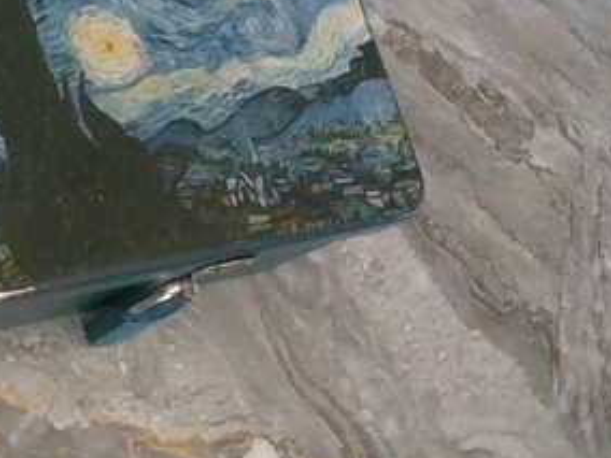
(1) Is pixel <347, 127> farther from the camera than the blue starry box at <119, 44>, or is it the other way around?
Solution: pixel <347, 127>
(2) Is pixel <597, 168> farther from the camera than the padlock at <158, 299>, or is it the other way around?
Solution: pixel <597, 168>
(3) Is pixel <409, 327> farther from the camera than pixel <235, 80>, or is it the other way around?
Solution: pixel <409, 327>
(4) Is pixel <517, 439> farther from the camera than pixel <265, 198>, or is it the other way around?
Solution: pixel <517, 439>
